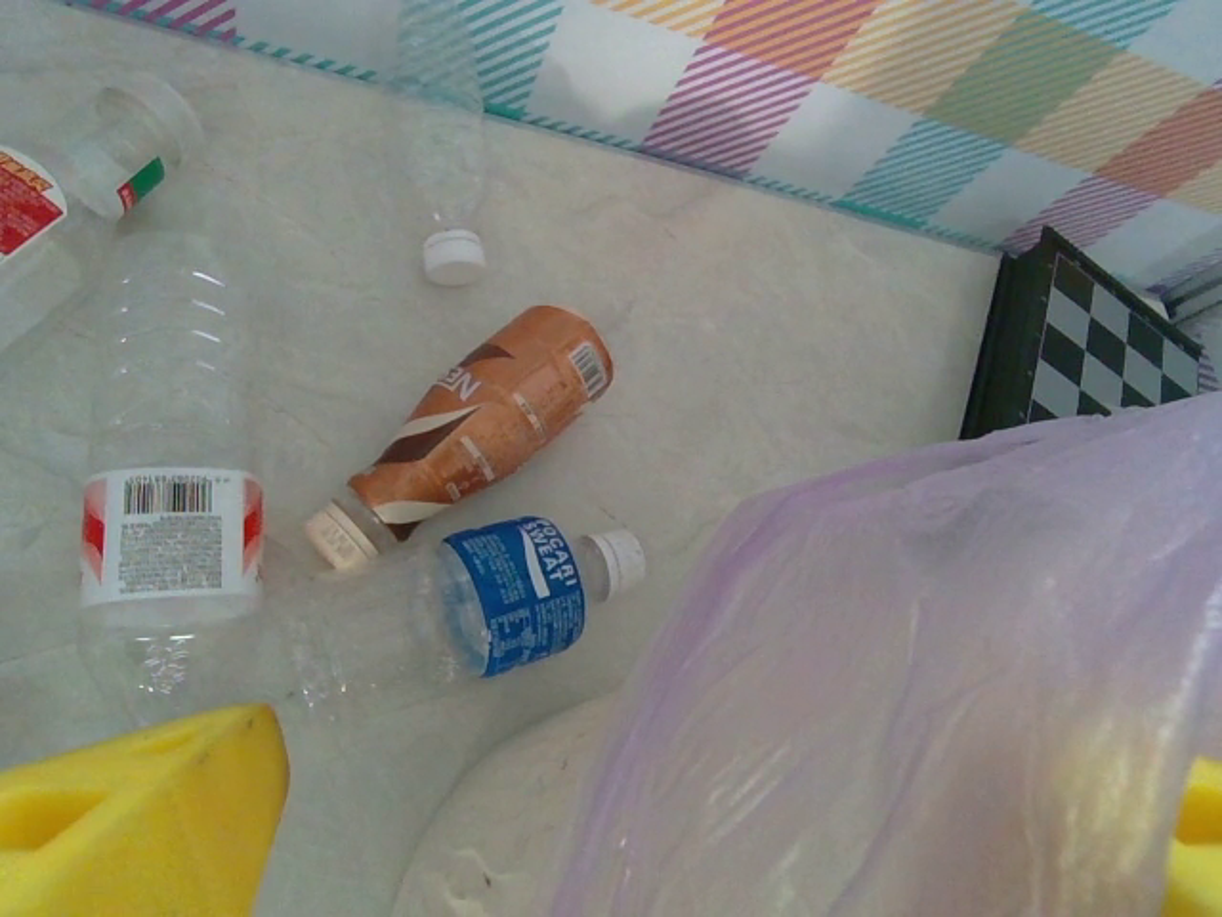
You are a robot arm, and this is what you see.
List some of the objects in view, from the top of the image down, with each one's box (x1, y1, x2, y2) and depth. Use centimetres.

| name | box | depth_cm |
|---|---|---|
| clear plastic bottle | [388, 0, 487, 287] | 44.5 |
| clear plastic bottle | [0, 75, 202, 352] | 29.8 |
| clear plastic bottle | [78, 231, 263, 722] | 26.8 |
| black and white checkered box | [1029, 256, 1199, 420] | 56.8 |
| brown bottle | [306, 306, 613, 569] | 34.8 |
| clear plastic bottle | [263, 518, 645, 716] | 34.7 |

